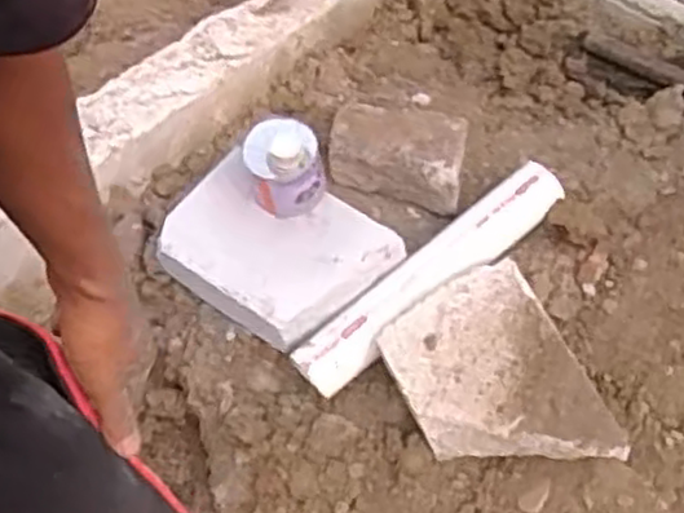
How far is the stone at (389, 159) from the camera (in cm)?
128.3
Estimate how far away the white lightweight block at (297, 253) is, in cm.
118.9
